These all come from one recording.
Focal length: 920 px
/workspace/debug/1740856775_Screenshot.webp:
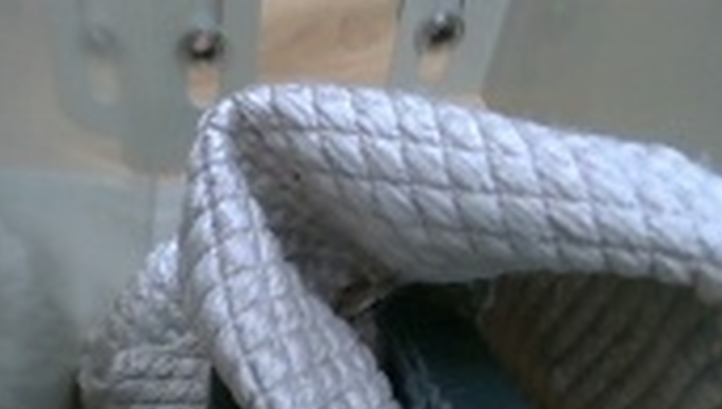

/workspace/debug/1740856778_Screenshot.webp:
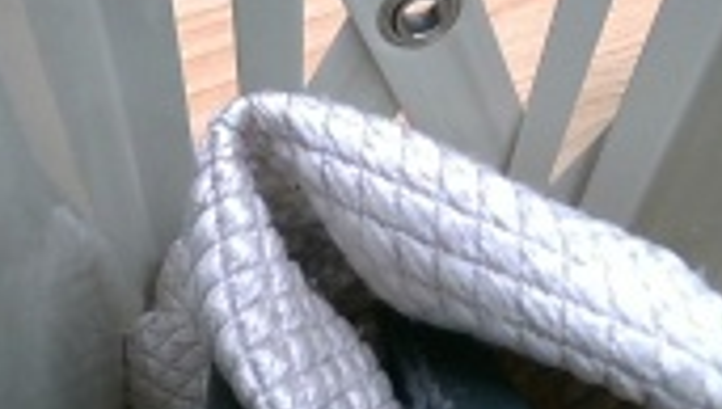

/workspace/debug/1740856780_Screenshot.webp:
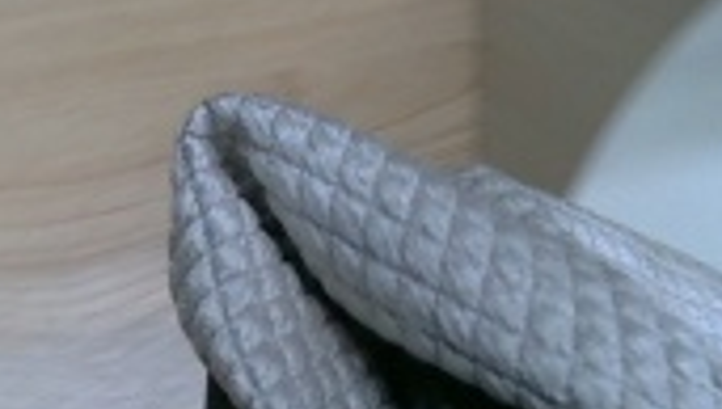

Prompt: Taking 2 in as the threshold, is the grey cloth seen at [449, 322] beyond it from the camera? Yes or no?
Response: Yes.

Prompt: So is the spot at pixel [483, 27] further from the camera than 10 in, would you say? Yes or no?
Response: No.

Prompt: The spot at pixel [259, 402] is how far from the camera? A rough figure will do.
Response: Looks like 3 in.

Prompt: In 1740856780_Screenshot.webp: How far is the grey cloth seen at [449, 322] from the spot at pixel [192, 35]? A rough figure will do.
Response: Looks like 5 in.

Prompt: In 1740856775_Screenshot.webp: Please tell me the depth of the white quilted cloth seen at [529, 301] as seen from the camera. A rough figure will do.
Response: I'd estimate 4 in.

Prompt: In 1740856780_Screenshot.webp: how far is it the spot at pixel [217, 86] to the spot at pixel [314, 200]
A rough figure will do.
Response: Estimated: 4 in.

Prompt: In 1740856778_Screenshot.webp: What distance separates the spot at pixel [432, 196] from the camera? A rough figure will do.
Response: 4 in.

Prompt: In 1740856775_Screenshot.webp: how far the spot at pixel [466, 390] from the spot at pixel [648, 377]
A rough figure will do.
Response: It's about 1 in.

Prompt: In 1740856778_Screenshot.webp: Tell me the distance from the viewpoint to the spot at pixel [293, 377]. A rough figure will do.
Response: It's 3 in away.

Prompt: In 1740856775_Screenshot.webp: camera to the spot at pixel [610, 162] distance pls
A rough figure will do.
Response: Its depth is about 4 in.

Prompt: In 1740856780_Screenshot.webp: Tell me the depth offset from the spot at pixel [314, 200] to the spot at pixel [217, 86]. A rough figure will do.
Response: 4 in behind.

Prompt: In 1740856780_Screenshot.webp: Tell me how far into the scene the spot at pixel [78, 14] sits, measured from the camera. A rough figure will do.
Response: Close to 7 in.

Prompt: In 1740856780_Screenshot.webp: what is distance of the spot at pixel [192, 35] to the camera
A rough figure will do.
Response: Depth: 8 in.

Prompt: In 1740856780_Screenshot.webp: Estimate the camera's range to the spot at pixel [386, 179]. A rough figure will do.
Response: Maybe 3 in.

